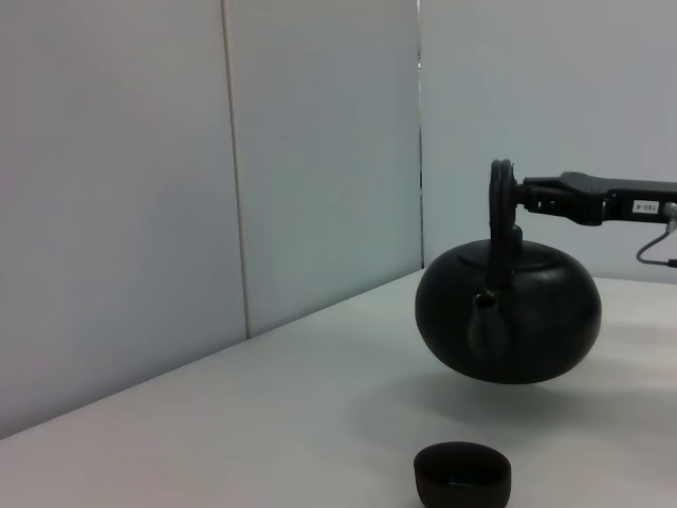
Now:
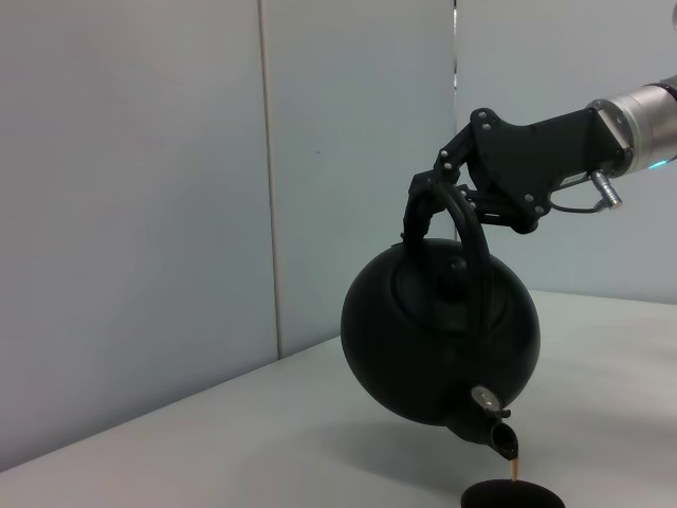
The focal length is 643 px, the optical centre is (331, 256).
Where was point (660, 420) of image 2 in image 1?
[607, 390]
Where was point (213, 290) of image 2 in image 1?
[181, 273]
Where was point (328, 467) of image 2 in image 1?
[293, 439]
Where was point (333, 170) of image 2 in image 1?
[300, 155]
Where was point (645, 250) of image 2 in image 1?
[602, 231]
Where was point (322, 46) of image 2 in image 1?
[286, 32]
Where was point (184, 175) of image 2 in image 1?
[150, 159]
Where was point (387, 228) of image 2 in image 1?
[354, 211]
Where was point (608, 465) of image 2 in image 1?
[556, 431]
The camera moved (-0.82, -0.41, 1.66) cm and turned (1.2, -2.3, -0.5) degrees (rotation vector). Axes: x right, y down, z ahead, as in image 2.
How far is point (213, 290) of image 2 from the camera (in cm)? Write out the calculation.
In image 1: (181, 273)
Lens distortion: small
Corrected for the turn = (181, 273) rotated by (-1.2, 2.3, 0.5) degrees = (208, 285)
Shift in x = 208 - 213 = -5 px, too small to triangulate
Estimated depth: about 59.5 cm
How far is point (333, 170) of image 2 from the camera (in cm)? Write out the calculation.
In image 1: (300, 155)
Lens distortion: small
Corrected for the turn = (300, 155) rotated by (-1.2, 2.3, 0.5) degrees = (327, 169)
Shift in x = 327 - 333 = -6 px, too small to triangulate
Estimated depth: about 72.2 cm
